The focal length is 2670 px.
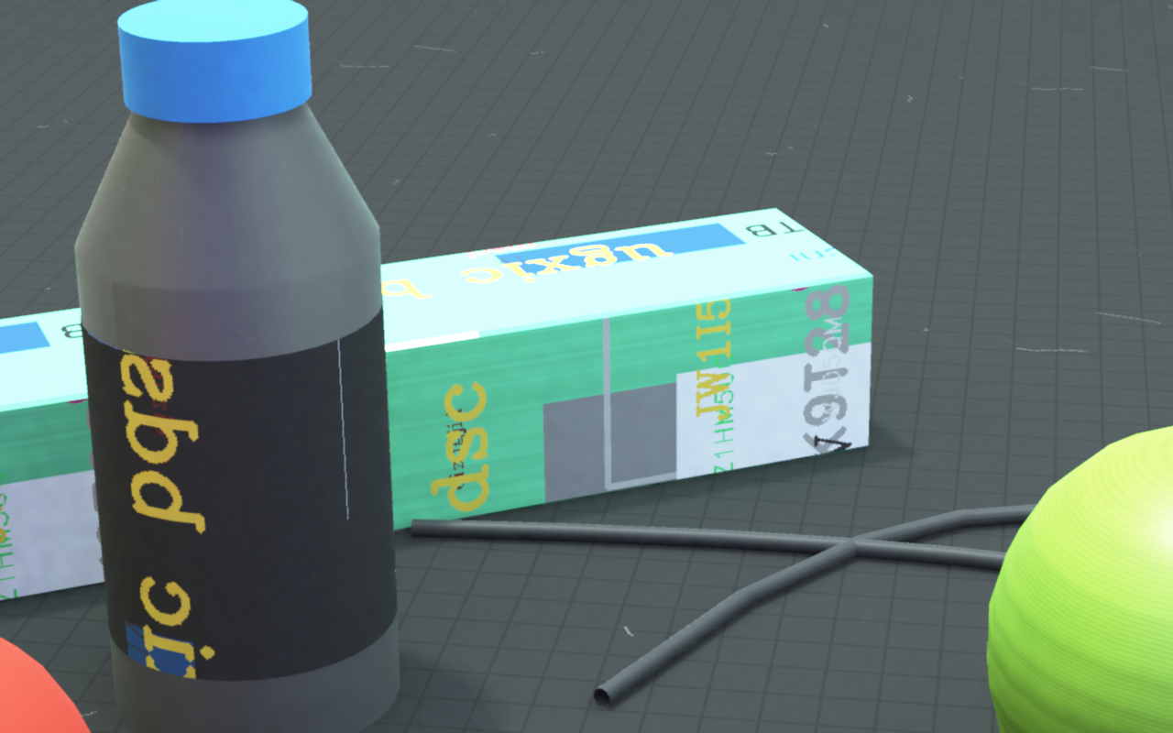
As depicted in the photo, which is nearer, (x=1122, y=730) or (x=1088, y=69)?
(x=1122, y=730)

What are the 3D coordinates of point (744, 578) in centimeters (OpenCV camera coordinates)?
(3.0, 4.0, 50.8)

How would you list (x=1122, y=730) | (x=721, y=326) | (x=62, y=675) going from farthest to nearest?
(x=721, y=326) > (x=62, y=675) > (x=1122, y=730)

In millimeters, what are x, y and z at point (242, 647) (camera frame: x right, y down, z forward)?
(-57, 46, 440)

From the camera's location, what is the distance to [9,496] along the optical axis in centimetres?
49.6

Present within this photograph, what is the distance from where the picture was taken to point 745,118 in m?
0.79

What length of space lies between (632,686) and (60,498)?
11.6 centimetres

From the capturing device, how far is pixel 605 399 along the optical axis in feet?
1.76

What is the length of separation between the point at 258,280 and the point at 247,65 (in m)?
0.03

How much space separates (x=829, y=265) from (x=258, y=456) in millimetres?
166

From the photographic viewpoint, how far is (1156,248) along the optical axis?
2.220 ft

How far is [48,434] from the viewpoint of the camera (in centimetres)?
49.4

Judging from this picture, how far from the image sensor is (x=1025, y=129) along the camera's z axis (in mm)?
773

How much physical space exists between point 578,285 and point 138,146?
0.461 ft

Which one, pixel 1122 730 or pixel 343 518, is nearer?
pixel 1122 730

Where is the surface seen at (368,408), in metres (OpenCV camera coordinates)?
(-0.036, 0.007, 0.440)

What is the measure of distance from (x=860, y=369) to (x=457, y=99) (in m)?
0.28

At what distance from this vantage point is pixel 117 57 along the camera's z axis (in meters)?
0.86

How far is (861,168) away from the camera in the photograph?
0.74m

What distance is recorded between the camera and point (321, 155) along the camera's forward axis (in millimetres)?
429

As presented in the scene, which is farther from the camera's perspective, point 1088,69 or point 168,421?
point 1088,69

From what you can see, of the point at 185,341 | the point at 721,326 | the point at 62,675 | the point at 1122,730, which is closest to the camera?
the point at 1122,730
